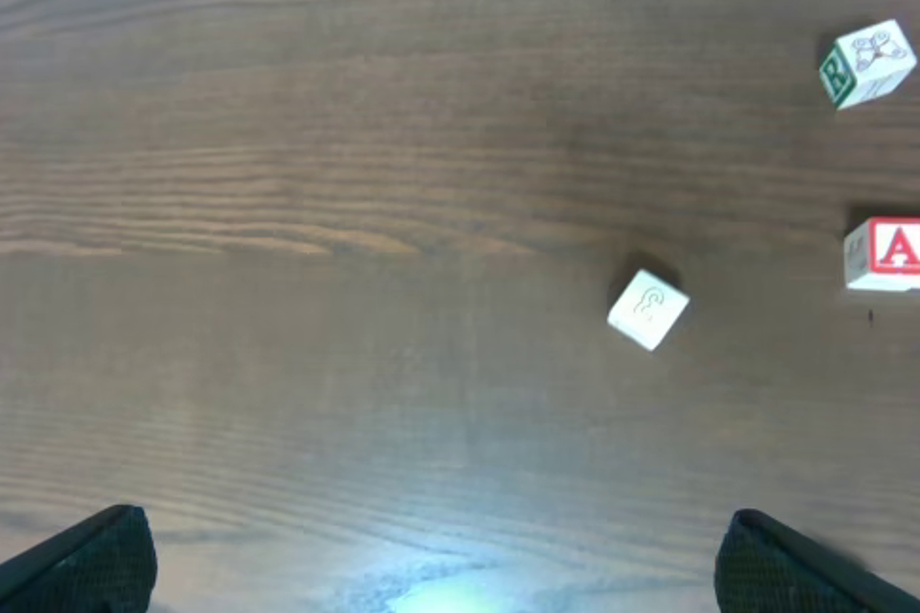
| finger-to-block at (869, 63) gap (mm) | 372 |
